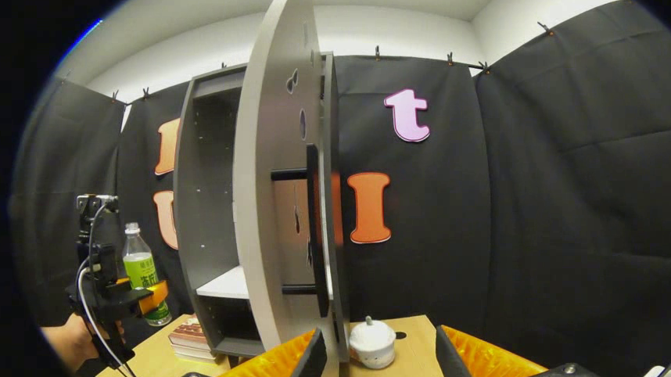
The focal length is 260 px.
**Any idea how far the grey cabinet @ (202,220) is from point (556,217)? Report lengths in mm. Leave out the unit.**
1081

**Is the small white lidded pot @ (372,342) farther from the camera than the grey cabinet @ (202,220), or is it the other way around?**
grey cabinet

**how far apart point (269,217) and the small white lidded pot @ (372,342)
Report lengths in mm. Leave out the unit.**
536

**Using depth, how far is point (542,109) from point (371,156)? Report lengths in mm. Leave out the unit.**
687

